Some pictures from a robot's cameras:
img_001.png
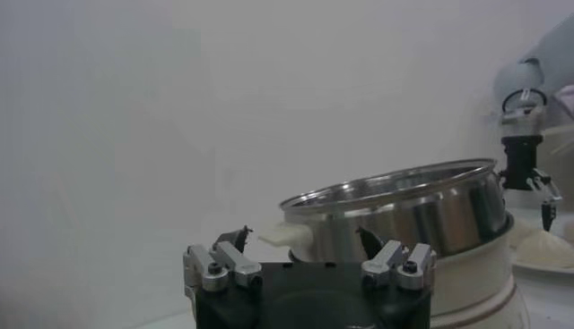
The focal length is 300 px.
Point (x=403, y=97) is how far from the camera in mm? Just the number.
840
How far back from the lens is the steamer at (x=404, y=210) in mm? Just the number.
280
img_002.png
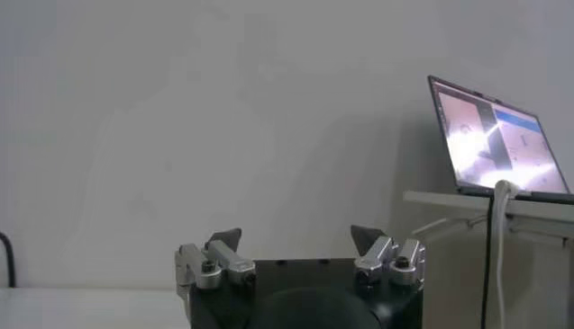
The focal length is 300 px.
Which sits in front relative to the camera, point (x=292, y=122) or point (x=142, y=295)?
point (x=142, y=295)
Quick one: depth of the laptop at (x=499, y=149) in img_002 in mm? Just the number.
608
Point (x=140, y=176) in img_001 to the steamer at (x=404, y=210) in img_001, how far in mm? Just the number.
592
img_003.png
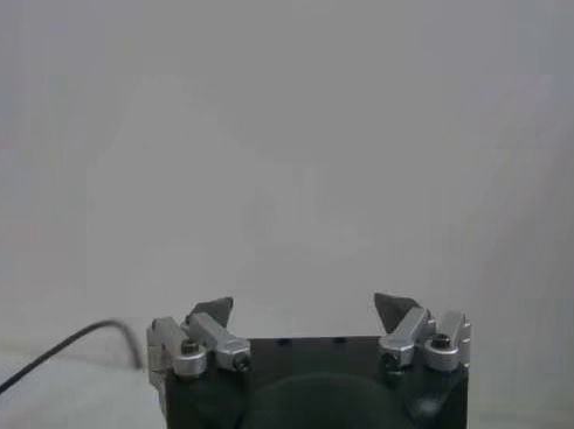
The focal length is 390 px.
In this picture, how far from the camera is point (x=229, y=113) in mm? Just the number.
440
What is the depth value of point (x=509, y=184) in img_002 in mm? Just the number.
372
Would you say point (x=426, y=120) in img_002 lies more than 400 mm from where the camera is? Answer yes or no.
Yes
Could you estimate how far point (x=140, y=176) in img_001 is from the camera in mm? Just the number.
668
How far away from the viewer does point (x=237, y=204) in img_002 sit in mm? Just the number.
543
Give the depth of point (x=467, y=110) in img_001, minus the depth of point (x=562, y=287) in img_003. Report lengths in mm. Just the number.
482
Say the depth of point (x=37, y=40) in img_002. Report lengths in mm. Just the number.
454
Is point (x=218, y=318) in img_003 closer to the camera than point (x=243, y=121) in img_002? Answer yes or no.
Yes
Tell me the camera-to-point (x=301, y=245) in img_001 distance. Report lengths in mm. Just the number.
334
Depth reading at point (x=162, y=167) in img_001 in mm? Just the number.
680
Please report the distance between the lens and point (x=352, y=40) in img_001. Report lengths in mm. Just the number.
802
